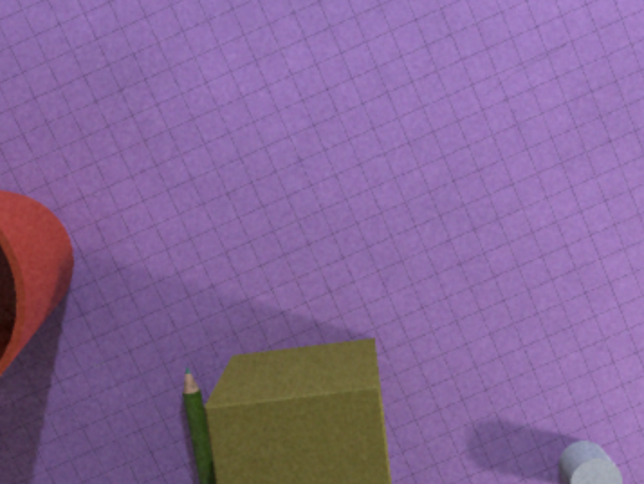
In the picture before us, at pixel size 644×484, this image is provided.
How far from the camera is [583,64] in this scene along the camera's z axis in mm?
393

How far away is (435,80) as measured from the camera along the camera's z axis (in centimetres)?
39.6

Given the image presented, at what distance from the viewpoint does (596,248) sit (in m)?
0.401

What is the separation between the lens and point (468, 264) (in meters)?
0.404

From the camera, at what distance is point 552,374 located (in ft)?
1.341

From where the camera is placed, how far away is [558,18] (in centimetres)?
39.1

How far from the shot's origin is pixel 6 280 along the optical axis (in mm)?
408

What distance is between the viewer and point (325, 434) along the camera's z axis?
333mm

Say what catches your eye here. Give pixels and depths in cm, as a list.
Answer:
- pen [202,456]: 41.0 cm
- cylinder [590,475]: 38.9 cm
- box [298,425]: 33.3 cm
